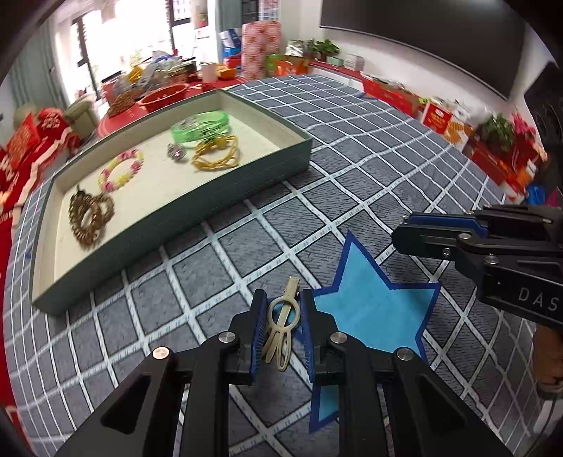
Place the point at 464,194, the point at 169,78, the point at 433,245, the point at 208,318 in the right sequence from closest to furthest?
the point at 433,245 < the point at 208,318 < the point at 464,194 < the point at 169,78

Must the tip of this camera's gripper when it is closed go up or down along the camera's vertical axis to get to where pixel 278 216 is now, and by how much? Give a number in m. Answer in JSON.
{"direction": "up", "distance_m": 0.053}

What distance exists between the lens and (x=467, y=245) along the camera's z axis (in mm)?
75

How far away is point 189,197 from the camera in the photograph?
134 mm

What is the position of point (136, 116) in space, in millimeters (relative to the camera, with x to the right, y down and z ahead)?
(-573, -483, 594)

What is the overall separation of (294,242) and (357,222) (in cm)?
5.4

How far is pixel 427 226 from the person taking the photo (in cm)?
10.6

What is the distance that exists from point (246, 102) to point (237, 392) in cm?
28.5

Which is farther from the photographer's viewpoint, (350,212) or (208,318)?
(350,212)

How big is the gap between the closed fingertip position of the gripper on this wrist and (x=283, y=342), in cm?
2.8

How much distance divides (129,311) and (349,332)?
0.485 feet

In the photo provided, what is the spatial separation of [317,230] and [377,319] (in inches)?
3.00

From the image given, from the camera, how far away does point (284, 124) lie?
19.4 cm

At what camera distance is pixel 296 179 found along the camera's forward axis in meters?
0.191

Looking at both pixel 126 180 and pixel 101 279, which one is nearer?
pixel 101 279

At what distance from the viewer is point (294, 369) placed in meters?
0.107

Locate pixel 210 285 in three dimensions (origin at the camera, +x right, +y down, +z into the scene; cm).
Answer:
(-4.8, 2.9, 13.3)

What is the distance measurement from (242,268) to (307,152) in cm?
11.4

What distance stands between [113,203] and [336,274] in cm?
21.7

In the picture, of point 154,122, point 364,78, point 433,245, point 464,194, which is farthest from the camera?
point 364,78

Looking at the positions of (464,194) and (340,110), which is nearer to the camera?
(464,194)

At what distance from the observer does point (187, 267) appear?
140mm

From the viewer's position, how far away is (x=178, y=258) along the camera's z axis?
14.3 cm

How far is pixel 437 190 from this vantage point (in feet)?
0.648

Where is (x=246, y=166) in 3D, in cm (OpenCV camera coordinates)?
(-2.7, -5.3, 14.8)

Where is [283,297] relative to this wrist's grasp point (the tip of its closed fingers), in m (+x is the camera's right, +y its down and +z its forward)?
(0.000, 0.000, -0.003)

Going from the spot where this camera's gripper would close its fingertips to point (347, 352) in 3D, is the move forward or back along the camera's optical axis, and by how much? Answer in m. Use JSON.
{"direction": "back", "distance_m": 0.061}
